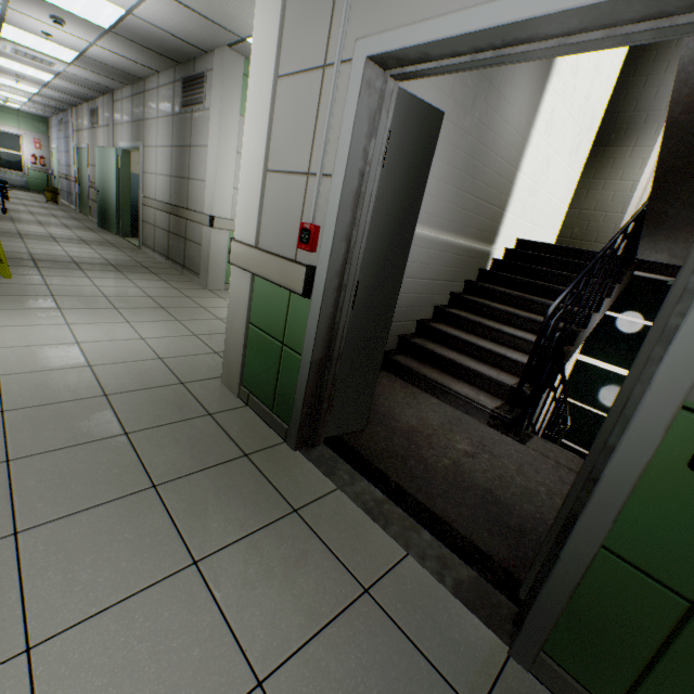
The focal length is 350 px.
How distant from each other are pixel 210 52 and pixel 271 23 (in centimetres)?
403

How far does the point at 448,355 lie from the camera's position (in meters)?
3.65

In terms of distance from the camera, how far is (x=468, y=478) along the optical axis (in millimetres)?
2293

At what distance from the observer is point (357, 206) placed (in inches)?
71.5

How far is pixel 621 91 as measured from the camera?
18.5 feet

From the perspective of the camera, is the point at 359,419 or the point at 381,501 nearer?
the point at 381,501

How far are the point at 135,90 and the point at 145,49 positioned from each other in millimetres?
2563

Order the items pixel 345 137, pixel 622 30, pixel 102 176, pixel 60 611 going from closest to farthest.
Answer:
1. pixel 622 30
2. pixel 60 611
3. pixel 345 137
4. pixel 102 176

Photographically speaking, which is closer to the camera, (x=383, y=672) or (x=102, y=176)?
(x=383, y=672)

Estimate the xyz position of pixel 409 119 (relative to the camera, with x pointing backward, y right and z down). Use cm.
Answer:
(-183, 33, -120)

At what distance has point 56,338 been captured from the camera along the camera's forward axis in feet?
9.79

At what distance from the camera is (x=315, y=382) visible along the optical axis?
6.86ft

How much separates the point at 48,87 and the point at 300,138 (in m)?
12.2

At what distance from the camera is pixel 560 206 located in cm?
603

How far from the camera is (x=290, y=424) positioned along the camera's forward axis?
2.20 metres

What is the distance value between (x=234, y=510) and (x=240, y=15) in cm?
491

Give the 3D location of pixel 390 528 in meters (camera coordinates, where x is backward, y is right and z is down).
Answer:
(-1.77, 0.22, 0.93)

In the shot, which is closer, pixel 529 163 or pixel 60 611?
pixel 60 611

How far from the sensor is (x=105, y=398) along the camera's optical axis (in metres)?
2.32

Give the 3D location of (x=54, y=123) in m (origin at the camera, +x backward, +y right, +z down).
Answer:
(-14.61, -12.30, -9.43)

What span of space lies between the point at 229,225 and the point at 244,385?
12.4ft

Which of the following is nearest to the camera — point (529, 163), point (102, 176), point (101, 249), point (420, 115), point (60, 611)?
point (60, 611)

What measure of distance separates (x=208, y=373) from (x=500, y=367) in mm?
2805
